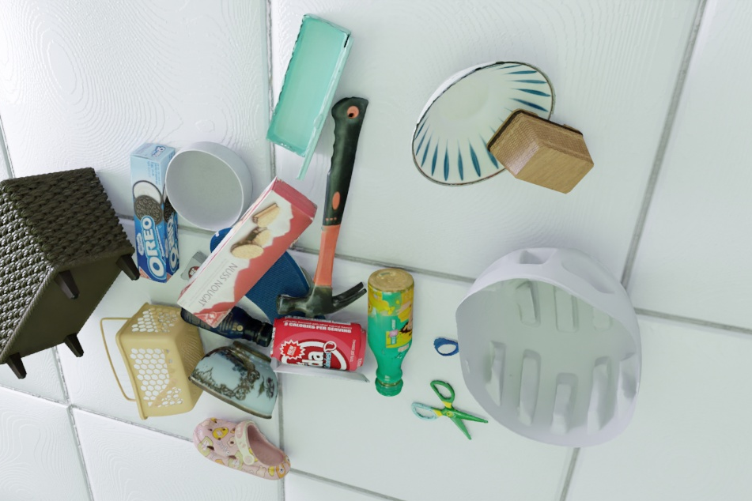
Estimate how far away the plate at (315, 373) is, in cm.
116.9
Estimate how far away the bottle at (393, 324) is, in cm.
110.9
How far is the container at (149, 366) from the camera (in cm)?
130.1
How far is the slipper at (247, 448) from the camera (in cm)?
136.1
